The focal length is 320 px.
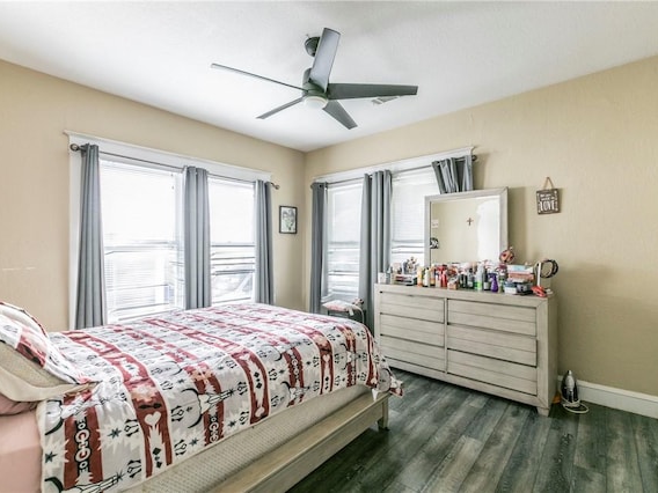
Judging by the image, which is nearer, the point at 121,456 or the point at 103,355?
the point at 121,456

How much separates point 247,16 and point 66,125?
6.23 ft

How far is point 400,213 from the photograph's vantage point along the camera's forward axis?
382cm

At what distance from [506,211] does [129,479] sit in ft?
10.5

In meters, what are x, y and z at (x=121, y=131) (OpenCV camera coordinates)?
(-1.95, -1.08, 3.02)

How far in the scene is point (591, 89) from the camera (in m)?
2.66

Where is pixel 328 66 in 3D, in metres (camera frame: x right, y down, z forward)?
(0.00, -1.10, 1.97)

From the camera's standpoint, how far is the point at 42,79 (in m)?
2.59

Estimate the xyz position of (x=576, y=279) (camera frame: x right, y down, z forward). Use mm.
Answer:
(2064, 276, 2715)

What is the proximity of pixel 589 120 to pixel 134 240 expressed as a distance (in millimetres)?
4164

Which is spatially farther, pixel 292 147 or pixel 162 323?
pixel 292 147

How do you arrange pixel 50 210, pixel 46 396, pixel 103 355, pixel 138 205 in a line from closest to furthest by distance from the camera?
pixel 46 396 < pixel 103 355 < pixel 50 210 < pixel 138 205

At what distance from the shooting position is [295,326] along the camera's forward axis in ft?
6.95

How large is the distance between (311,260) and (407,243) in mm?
1444

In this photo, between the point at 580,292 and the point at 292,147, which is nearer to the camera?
the point at 580,292

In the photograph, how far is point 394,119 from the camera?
3598 millimetres

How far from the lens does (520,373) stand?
2527mm

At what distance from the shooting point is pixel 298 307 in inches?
185

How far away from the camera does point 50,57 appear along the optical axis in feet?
7.77

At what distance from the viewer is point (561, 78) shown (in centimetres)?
271

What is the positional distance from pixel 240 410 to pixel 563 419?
7.80ft

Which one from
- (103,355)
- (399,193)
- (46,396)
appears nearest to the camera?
(46,396)

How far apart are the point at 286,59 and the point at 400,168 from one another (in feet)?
6.03
